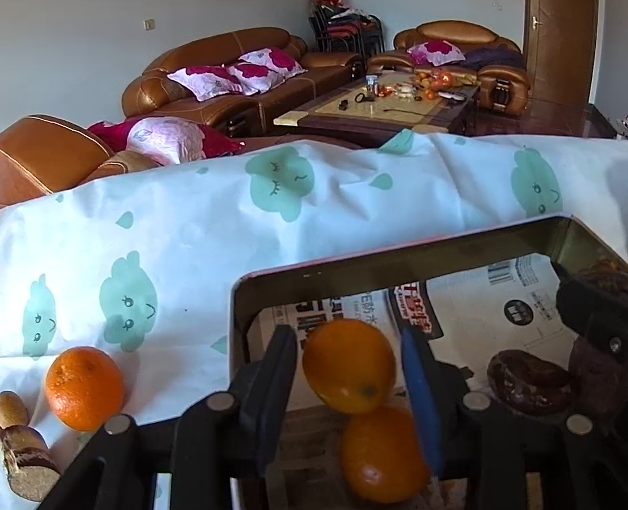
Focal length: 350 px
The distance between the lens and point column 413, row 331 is 10.5 centimeters.
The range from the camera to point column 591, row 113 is 288.8 centimeters.
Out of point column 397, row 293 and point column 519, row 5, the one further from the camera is point column 519, row 5.
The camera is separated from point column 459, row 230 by 20.0 centimeters.
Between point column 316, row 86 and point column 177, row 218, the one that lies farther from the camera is point column 316, row 86.
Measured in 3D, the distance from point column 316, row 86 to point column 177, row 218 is 267.6 centimeters.
